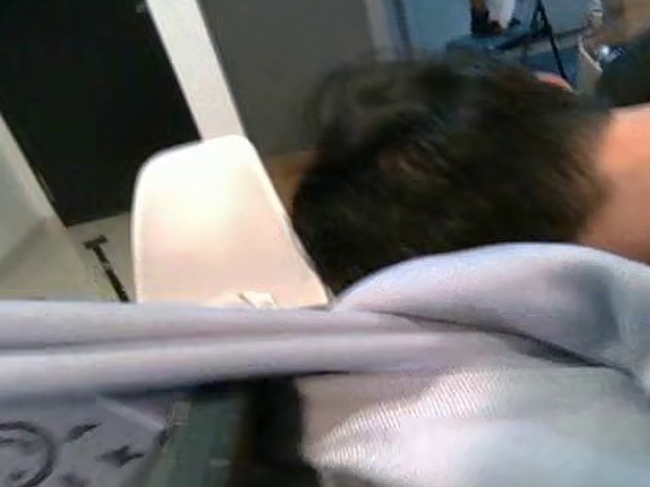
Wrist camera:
What is the distance between the camera and the point at (641,133)?
(a) 34.5 cm
(b) 72.4 cm
a
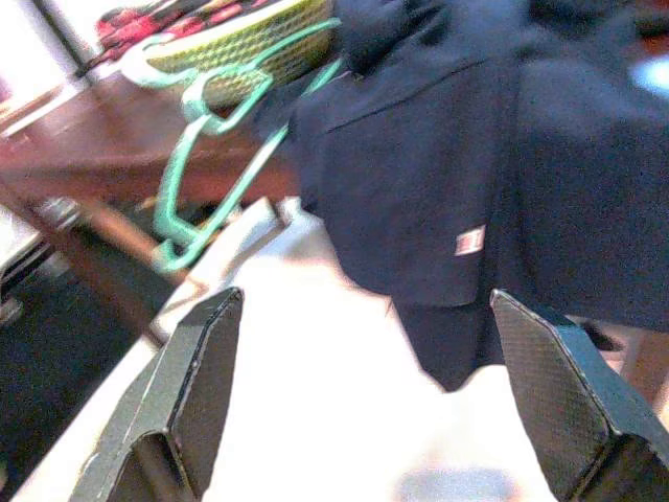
What is the distance between the camera and the point at (115,429)?
(a) 6.7 cm
(b) 31.8 cm
(c) 14.5 cm
a
